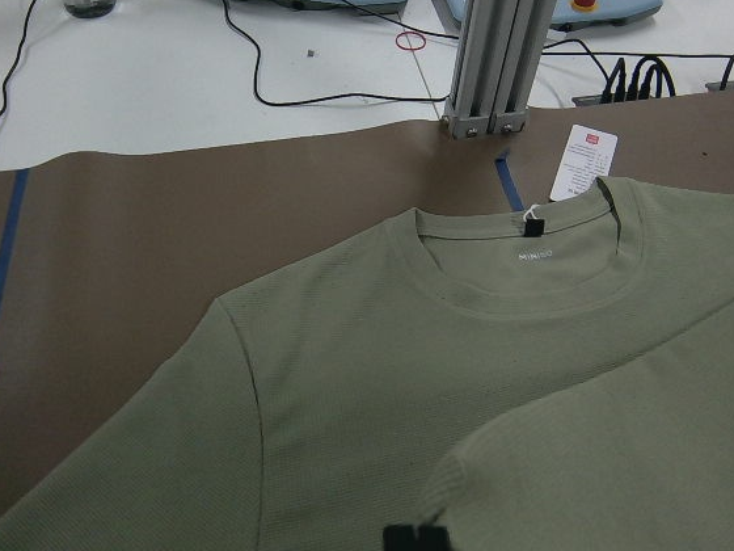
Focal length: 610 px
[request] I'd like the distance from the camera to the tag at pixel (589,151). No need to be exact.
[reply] The tag at pixel (589,151) sits about 53 cm away.
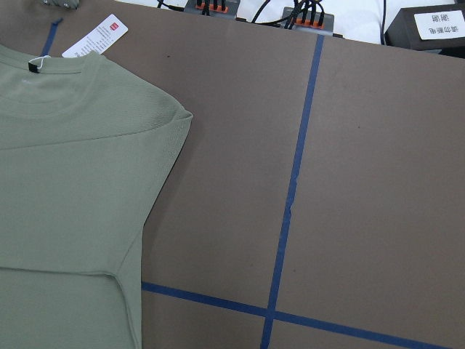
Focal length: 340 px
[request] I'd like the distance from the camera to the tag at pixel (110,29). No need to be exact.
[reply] The tag at pixel (110,29) sits about 51 cm away.
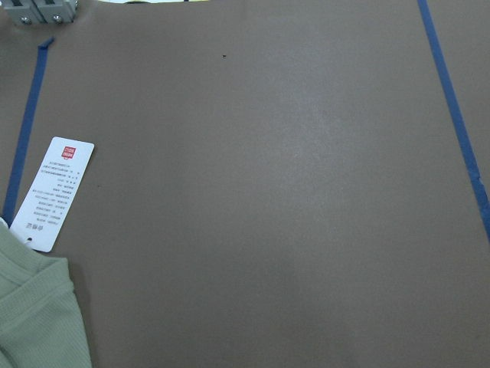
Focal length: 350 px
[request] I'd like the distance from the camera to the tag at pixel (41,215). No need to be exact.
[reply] The tag at pixel (41,215) sits about 29 cm away.
